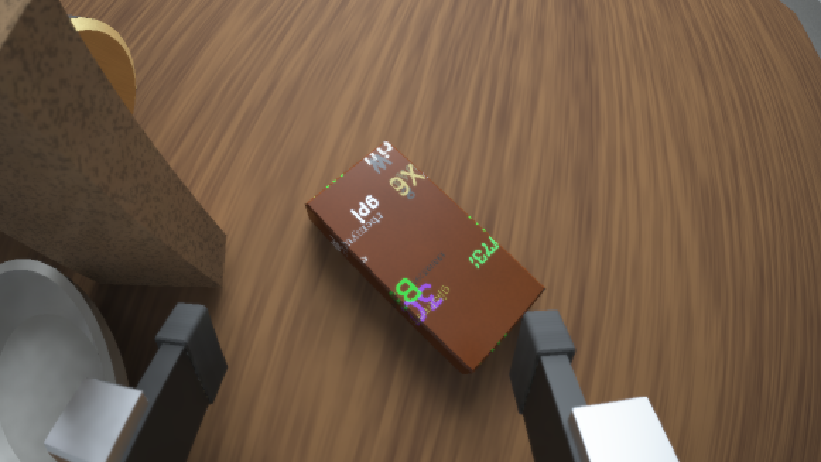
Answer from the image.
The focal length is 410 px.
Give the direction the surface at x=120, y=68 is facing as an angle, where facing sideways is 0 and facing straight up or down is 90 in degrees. 0
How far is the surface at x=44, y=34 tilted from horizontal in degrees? 90
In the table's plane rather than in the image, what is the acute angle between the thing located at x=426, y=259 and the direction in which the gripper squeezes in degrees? 45
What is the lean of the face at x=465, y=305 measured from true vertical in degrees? 90
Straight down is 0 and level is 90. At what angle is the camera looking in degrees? 21
